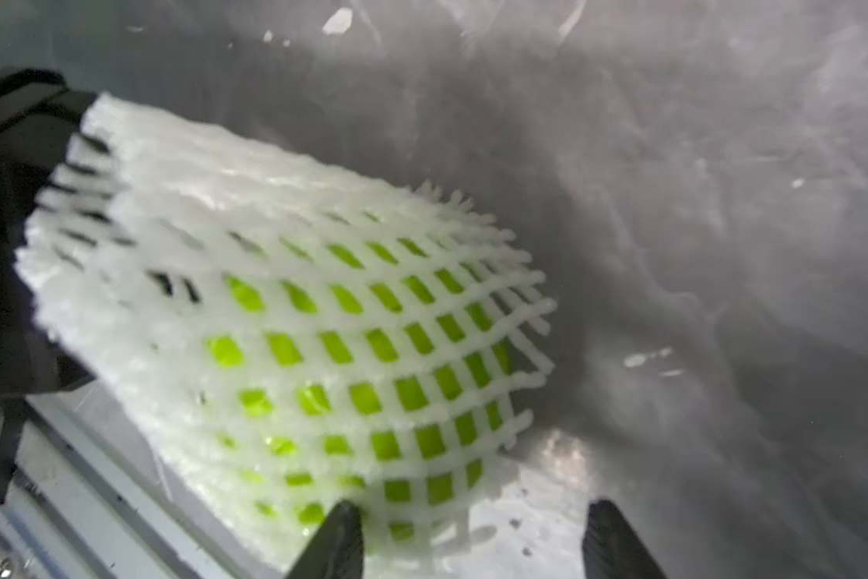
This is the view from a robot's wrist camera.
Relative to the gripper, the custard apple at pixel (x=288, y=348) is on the left.
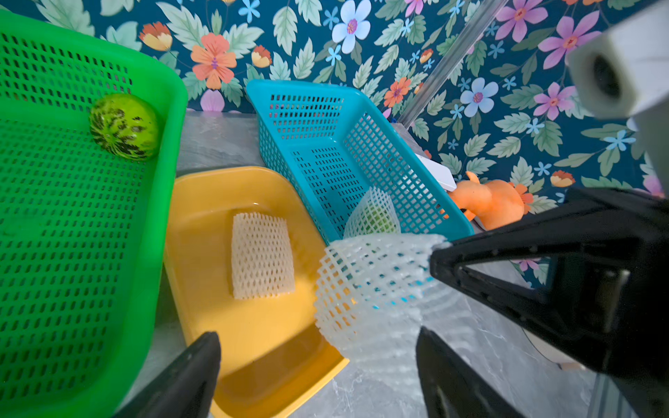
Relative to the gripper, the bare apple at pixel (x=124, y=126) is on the left.
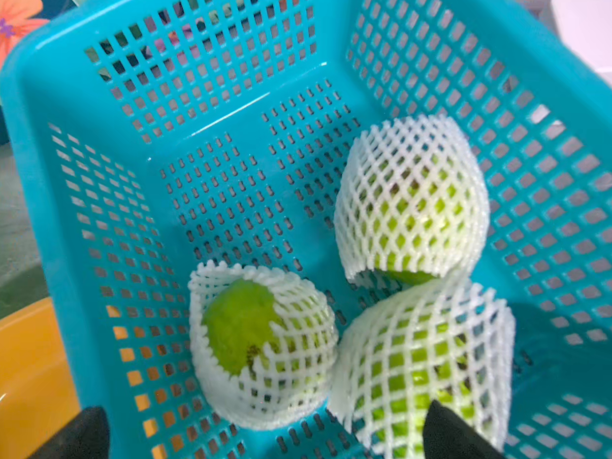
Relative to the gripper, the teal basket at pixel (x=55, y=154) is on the left.
